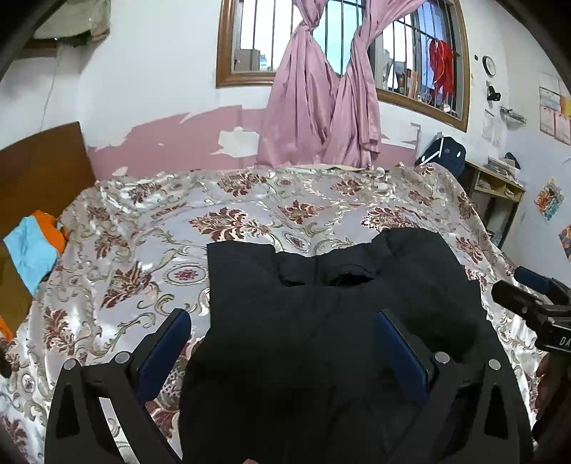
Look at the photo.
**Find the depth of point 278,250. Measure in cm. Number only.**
51.0

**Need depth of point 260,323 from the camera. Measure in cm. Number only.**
25.7

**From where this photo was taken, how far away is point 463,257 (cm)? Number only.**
55.7

